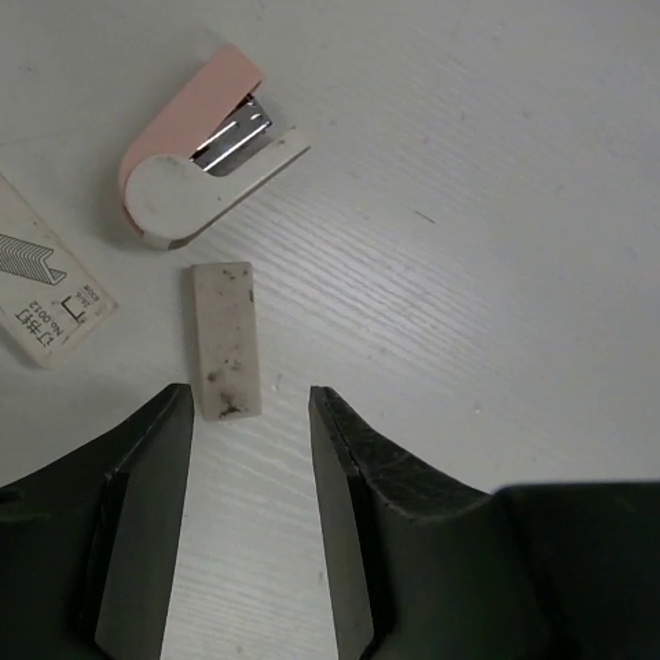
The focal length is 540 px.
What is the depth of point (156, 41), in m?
0.183
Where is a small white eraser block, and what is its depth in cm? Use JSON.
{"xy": [222, 285], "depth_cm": 18.3}
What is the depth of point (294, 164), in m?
0.199
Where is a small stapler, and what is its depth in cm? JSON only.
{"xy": [186, 171], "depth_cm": 16.3}
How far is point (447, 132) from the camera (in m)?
0.216
